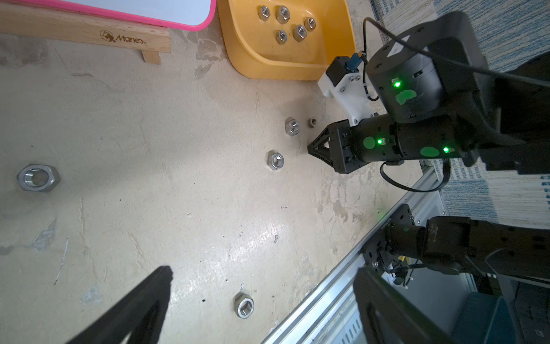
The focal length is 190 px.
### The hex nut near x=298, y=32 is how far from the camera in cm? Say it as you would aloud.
thirty-six centimetres

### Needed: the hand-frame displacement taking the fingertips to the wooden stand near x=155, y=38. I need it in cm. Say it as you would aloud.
eleven centimetres to the left, then eleven centimetres up, then seventeen centimetres forward

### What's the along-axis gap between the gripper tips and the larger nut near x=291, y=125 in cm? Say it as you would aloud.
twenty-seven centimetres

